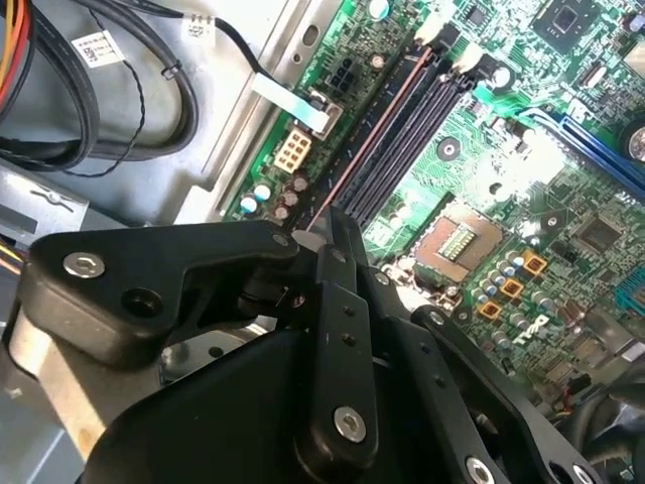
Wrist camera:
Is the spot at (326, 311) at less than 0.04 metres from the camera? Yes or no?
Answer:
No.
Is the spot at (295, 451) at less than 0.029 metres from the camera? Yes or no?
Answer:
No.
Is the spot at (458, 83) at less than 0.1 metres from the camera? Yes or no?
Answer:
No.
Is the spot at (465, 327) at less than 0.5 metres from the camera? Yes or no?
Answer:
Yes.
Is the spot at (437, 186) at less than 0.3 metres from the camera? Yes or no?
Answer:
Yes.
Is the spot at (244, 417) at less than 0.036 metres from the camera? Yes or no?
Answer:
No.
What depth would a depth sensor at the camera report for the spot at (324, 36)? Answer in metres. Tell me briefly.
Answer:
Roughly 0.177 metres.
